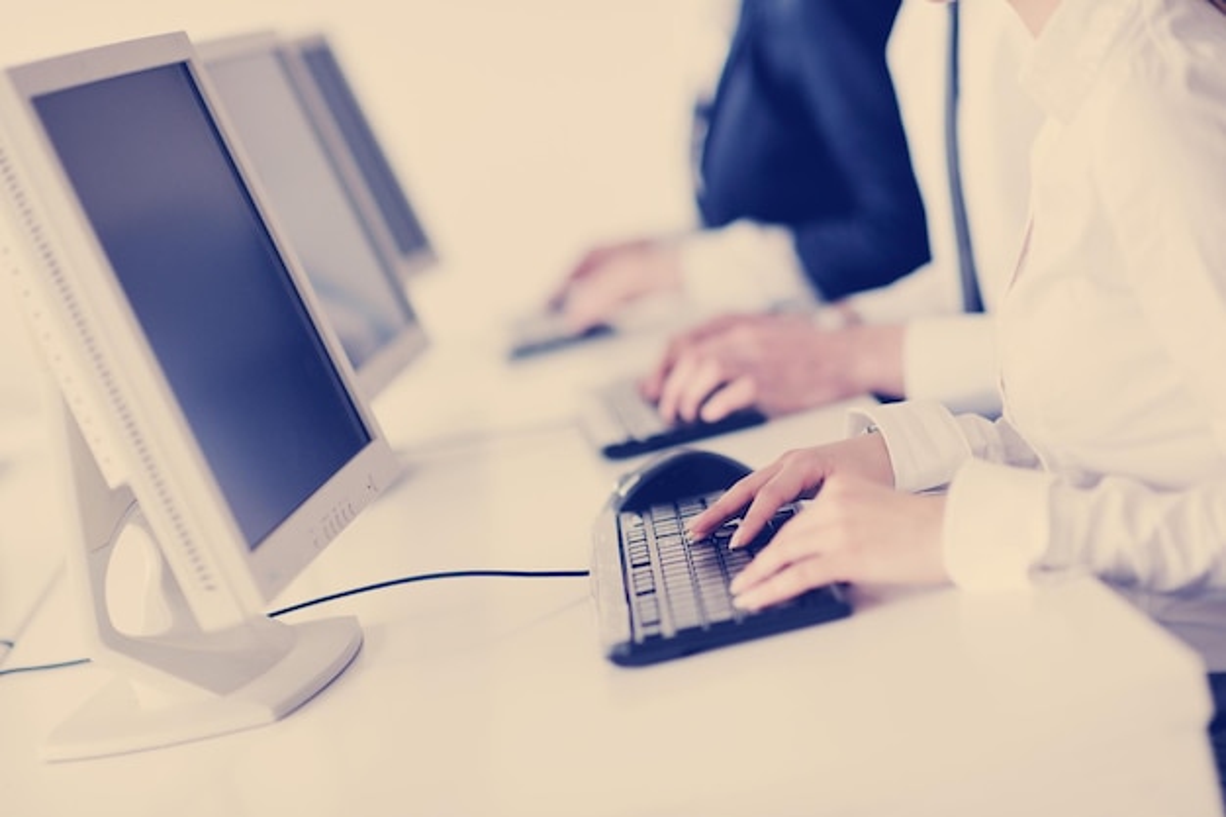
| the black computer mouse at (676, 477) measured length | 0.10 meters |
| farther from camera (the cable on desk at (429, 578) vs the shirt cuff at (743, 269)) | The shirt cuff |
